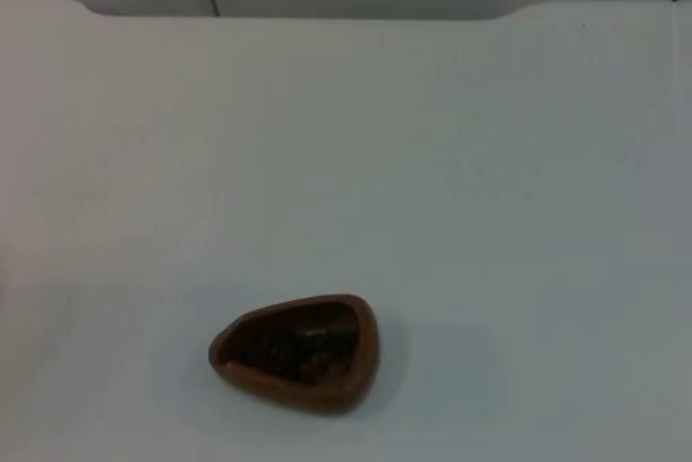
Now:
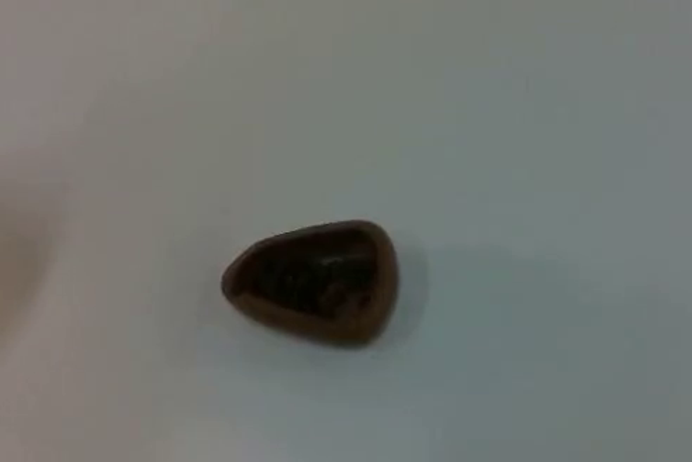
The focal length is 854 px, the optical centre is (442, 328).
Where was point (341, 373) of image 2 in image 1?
[322, 439]
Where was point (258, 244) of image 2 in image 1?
[246, 315]
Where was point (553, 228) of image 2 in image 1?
[528, 303]
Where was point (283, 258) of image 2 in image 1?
[269, 329]
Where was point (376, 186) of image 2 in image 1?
[359, 263]
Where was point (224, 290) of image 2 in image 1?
[210, 360]
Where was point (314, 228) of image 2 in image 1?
[299, 301]
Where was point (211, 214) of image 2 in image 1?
[200, 289]
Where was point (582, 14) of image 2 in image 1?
[554, 110]
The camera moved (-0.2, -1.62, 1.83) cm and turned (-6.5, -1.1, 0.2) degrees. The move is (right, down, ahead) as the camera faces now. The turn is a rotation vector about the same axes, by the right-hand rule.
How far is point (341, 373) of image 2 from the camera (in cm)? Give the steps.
In image 1: (322, 439)
Lens distortion: small
Corrected for the turn = (322, 439) rotated by (6.5, 1.1, -0.2) degrees = (340, 342)
Shift in y = 342 − 373 = -31 px
Pixels from centre = 342 − 328 = 14 px
Depth = (focal length × move down − pixels from centre × move ahead) ÷ shift = (854 × (-1.62) − 14 × 1.83) ÷ (-31) = (-1383.48 − 25.62) ÷ (-31) = -1409.1 ÷ (-31) = 45.5 cm
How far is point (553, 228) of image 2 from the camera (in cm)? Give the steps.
In image 1: (528, 303)
Lens distortion: small
Corrected for the turn = (528, 303) rotated by (6.5, 1.1, -0.2) degrees = (545, 205)
Shift in y = 205 − 228 = -23 px
Pixels from centre = 205 − 328 = -123 px
Depth = (focal length × move down − pixels from centre × move ahead) ÷ shift = (854 × (-1.62) − (-123) × 1.83) ÷ (-23) = (-1383.48 − (-225.09)) ÷ (-23) = -1158.39 ÷ (-23) = 50.4 cm
